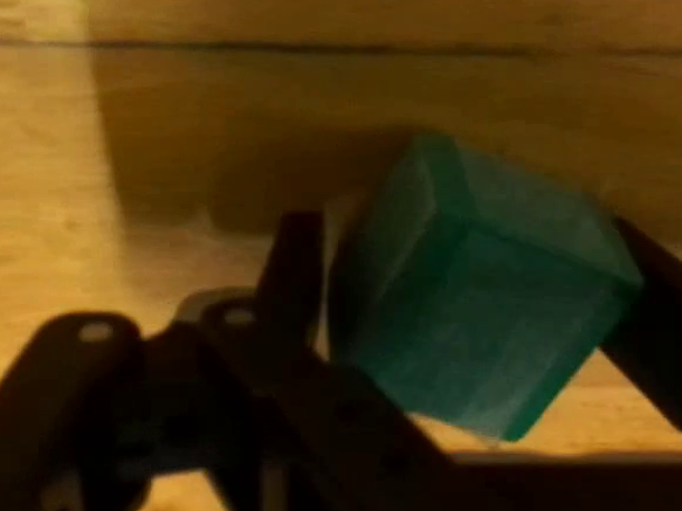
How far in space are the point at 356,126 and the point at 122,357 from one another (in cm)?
6.2

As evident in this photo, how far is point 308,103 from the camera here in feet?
0.488

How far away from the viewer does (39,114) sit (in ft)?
0.482

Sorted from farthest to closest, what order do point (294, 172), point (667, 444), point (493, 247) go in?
point (667, 444)
point (294, 172)
point (493, 247)

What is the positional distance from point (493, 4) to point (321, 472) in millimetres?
88

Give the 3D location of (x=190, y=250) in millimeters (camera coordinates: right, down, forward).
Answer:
(-29, -1, 164)

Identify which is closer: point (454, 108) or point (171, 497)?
point (454, 108)

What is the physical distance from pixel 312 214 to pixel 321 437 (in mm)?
72

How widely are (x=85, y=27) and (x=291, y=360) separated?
7.0 cm

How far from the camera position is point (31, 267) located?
0.164 meters

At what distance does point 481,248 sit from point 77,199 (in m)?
0.075

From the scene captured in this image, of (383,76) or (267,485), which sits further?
(383,76)

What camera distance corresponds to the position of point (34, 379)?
10.4cm

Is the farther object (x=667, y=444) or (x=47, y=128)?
(x=667, y=444)

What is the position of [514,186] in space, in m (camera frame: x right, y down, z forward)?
(0.029, -0.012, 0.144)

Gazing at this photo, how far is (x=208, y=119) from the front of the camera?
150 mm

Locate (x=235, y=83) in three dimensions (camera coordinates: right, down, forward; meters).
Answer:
(-0.018, -0.030, 0.146)

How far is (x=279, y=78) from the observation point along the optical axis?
5.74 inches

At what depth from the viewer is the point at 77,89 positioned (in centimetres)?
14.5

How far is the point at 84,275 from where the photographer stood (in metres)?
0.166

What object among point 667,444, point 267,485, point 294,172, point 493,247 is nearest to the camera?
point 267,485

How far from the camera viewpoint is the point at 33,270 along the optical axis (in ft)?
0.540

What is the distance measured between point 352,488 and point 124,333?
0.047 m
